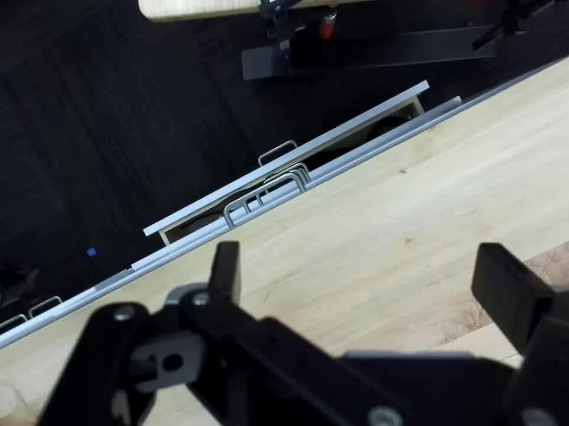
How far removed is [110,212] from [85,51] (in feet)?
1.62

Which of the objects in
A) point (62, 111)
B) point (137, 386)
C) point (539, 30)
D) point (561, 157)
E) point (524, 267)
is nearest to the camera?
point (137, 386)

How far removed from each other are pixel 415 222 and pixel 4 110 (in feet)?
4.64

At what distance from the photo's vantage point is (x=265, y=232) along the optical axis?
1.395 ft

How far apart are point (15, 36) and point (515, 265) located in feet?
5.20

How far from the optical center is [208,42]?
1279 mm

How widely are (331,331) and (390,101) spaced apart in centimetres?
74.8

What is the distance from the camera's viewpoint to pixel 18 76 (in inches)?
52.59

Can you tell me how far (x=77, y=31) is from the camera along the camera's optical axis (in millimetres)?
1304

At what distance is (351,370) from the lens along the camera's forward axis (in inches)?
3.17

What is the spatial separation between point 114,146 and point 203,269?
1.04 m

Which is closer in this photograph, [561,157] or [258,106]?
[561,157]

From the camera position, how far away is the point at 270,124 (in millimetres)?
1292

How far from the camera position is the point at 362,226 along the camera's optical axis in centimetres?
41.8

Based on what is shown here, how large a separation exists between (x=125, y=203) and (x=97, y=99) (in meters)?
0.33

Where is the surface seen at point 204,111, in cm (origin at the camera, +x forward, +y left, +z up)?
(130.3, 24.0, 30.5)

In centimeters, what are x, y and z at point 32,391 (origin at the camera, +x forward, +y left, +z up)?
(46.6, 27.3, -19.5)

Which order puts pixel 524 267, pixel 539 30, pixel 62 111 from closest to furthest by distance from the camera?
pixel 524 267
pixel 539 30
pixel 62 111

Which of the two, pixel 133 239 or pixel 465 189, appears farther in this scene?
pixel 133 239

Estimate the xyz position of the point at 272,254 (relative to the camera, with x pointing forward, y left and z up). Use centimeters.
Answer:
(42.7, 1.2, -4.1)

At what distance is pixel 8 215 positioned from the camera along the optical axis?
54.88 inches

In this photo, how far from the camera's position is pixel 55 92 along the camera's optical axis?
4.371 feet

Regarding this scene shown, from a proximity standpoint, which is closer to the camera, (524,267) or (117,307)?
(117,307)
